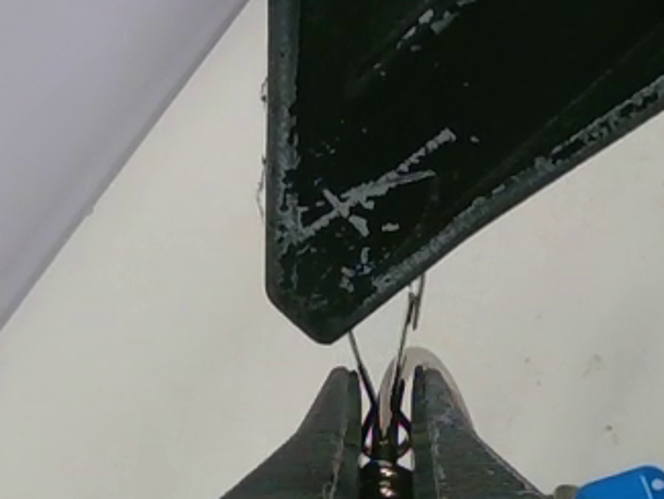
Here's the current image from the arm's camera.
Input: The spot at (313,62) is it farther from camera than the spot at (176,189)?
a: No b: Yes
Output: a
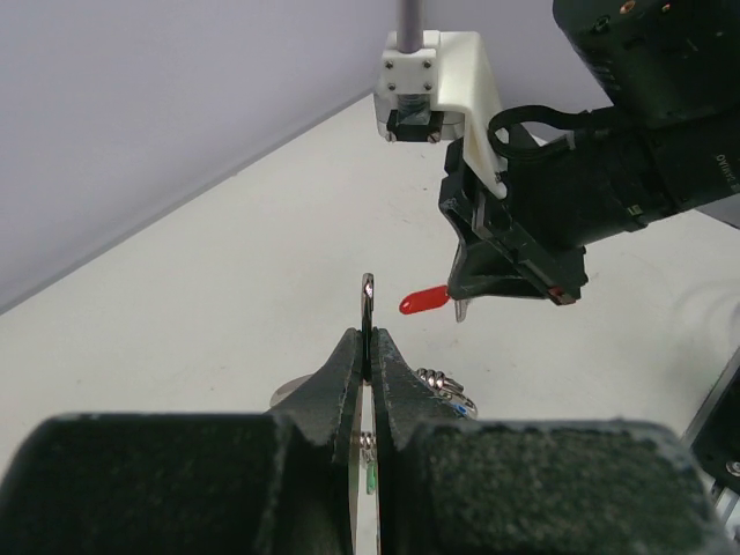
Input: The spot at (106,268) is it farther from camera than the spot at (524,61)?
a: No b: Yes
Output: a
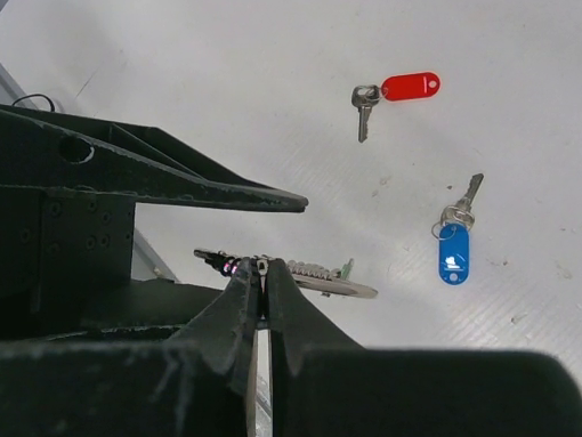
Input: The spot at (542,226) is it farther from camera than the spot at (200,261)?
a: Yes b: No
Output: b
